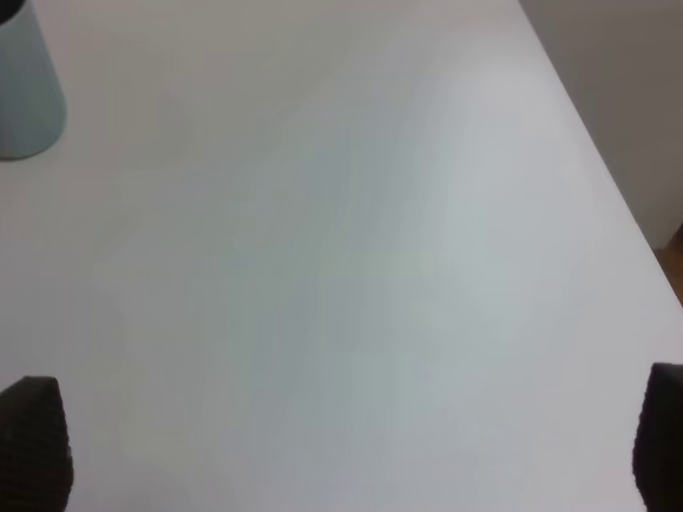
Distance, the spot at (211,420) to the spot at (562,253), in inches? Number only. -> 9.2
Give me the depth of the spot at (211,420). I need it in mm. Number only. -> 362
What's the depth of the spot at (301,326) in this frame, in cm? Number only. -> 40.0
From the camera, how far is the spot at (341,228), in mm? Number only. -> 448
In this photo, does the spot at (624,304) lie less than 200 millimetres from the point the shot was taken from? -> no
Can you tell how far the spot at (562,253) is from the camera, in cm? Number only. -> 44.5
